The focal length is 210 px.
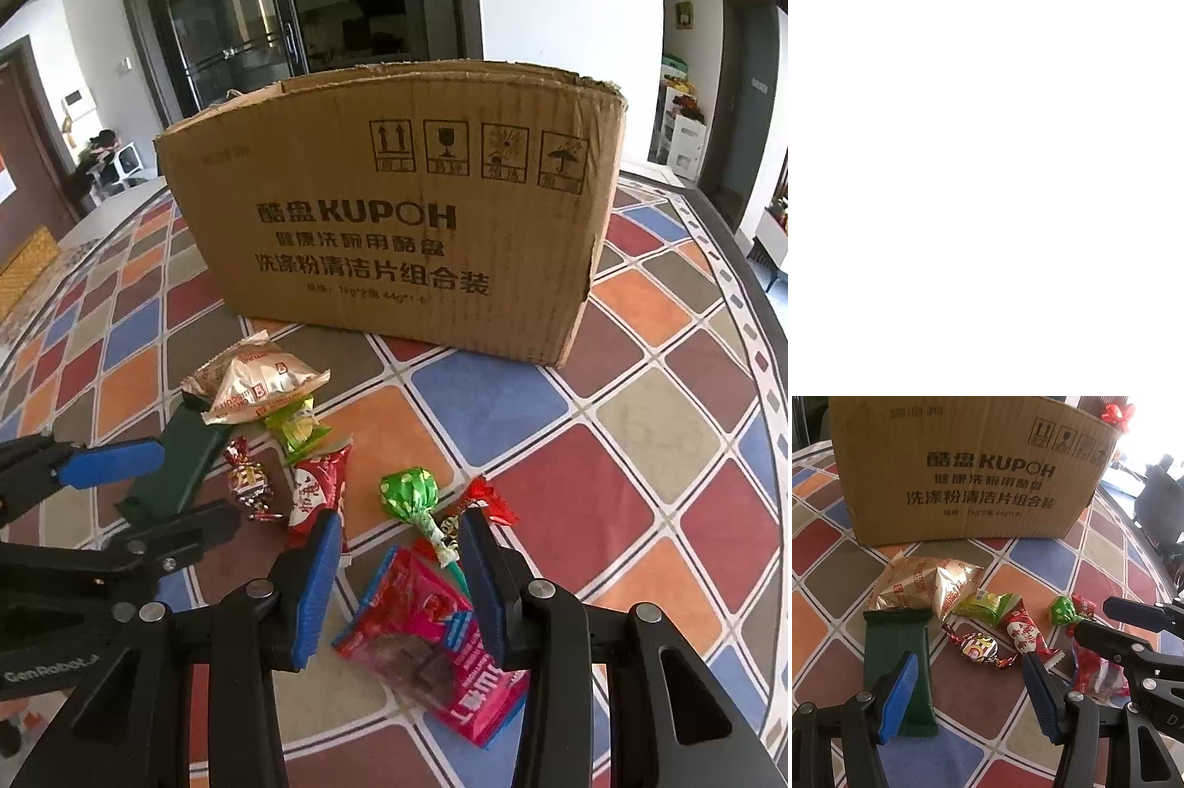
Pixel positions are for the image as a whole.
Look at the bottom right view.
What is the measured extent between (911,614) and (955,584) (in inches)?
1.52

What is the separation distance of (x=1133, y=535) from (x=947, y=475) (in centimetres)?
35.4

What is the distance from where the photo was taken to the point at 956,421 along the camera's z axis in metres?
0.101

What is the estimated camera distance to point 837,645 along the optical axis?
130 millimetres

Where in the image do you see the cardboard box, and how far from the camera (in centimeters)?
[973,470], 13.9 centimeters

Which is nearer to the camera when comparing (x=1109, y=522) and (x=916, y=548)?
(x=916, y=548)

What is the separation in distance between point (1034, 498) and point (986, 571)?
0.082 meters

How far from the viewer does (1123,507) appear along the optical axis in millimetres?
2127

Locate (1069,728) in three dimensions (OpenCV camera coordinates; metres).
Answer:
(0.031, 0.048, 0.061)

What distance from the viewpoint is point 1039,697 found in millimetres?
84

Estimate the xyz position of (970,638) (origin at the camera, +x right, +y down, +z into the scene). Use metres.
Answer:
(-0.012, 0.032, 0.143)

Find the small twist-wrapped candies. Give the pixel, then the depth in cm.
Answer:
[977, 649], 13.8 cm

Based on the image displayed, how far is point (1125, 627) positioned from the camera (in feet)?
0.654

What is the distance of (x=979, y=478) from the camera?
147mm

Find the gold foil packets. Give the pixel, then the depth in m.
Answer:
(923, 588), 0.136 m

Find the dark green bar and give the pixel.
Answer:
(895,657)

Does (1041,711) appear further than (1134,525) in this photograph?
No

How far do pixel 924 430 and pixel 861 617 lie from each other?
14.6 centimetres

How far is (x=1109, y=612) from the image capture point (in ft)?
0.496

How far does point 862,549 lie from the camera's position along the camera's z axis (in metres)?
0.181
